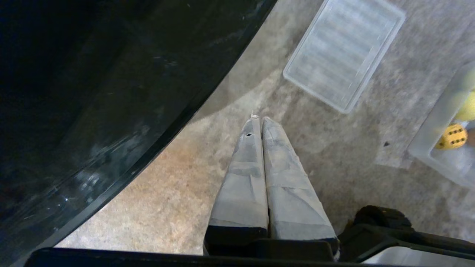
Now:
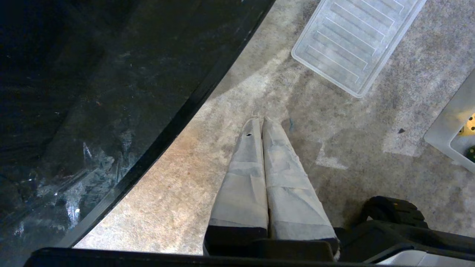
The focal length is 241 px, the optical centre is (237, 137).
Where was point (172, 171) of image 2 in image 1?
[171, 183]
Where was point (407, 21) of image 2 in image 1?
[384, 47]
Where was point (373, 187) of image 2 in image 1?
[364, 198]
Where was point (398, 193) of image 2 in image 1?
[387, 204]
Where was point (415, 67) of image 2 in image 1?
[394, 86]
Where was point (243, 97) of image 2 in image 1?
[240, 113]
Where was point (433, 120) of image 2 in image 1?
[414, 134]
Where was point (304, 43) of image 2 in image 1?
[294, 64]
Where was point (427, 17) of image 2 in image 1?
[401, 44]
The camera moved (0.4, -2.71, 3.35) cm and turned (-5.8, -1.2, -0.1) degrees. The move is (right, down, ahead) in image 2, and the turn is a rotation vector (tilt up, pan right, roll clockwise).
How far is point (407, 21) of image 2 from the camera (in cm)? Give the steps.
Same point in image 1: (384, 47)
Lens distortion: small
Corrected for the turn = (384, 47) rotated by (5.8, 1.2, 0.1) degrees = (398, 17)
Shift in x = 398 - 407 = -9 px, too small to triangulate
Depth by eye ≈ 50.5 cm
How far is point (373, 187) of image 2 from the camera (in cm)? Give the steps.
Same point in image 1: (364, 198)
Lens distortion: small
Corrected for the turn = (364, 198) rotated by (5.8, 1.2, 0.1) degrees = (368, 173)
Shift in y = 173 - 187 = -14 px
Pixels from centre = 173 - 137 = 36 px
Depth = (focal length · move down - pixels from centre · move ahead) / shift = (241 · (-2.71) - 36 · 3.35) / (-14) = (-653.11 - 120.6) / (-14) = -773.71 / (-14) = 55.3 cm
